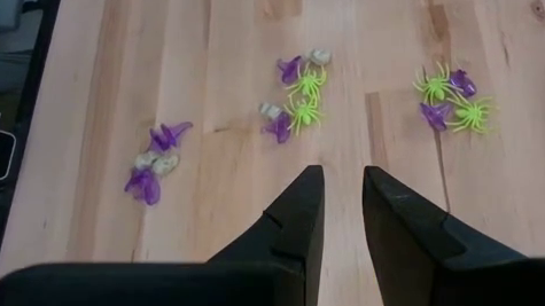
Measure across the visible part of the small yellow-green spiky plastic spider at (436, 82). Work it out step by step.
Real span ~ 2.2 cm
Opposite edges: (421, 91), (449, 75)
Span in pixels = sqrt((449 - 421)**2 + (91 - 75)**2) = 32 px
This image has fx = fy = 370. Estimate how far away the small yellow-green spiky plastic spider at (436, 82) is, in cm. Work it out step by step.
Distance = focal length * real span / span in pixels = 370 * 2.2 / 32 = 25.4 cm
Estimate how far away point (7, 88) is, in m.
0.37
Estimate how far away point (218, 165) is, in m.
0.28
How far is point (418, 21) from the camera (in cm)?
27.9
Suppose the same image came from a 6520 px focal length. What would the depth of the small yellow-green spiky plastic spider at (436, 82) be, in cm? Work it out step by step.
Distance = focal length * real span / span in pixels = 6520 * 2.2 / 32 = 448.3 cm
